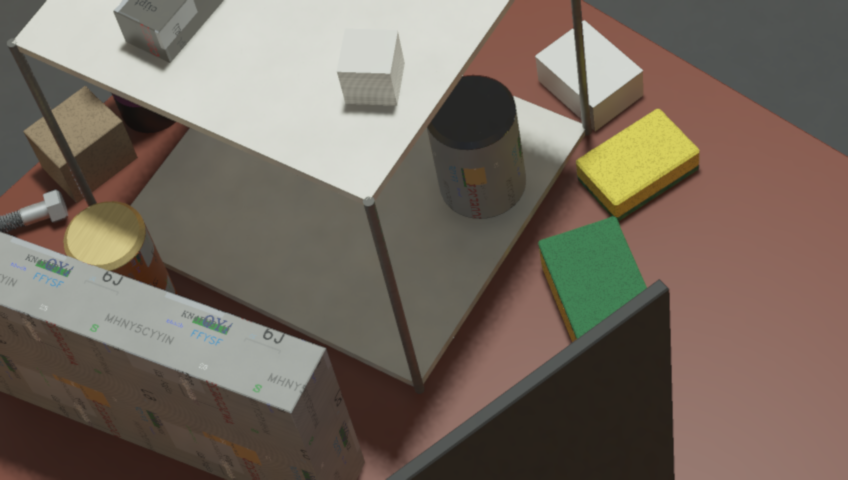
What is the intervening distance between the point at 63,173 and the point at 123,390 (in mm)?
271

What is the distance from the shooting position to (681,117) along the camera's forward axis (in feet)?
5.314

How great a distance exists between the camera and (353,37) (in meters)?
1.307

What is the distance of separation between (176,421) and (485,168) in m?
0.320

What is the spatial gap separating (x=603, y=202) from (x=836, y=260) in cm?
19.6

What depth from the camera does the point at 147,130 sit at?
167.9 centimetres

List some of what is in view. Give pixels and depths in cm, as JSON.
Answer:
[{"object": "sponge", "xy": [590, 273], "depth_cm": 150.5}, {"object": "block", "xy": [603, 75], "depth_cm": 161.0}]

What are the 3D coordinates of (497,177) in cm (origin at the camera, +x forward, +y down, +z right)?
(153.0, -5.1, 6.0)

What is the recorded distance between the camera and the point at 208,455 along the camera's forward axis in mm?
1458

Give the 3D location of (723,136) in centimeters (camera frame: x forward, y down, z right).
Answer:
(160.4, -8.8, 25.6)

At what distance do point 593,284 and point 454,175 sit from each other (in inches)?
5.68

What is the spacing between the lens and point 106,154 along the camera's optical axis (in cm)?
163.5

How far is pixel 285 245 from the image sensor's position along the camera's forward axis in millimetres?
1590

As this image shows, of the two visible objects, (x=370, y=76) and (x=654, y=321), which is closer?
(x=654, y=321)

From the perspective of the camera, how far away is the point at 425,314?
1.537 m

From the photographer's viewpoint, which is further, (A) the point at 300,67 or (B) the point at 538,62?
(B) the point at 538,62

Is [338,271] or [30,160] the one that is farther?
[30,160]

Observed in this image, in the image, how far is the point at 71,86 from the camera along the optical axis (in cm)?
273.4
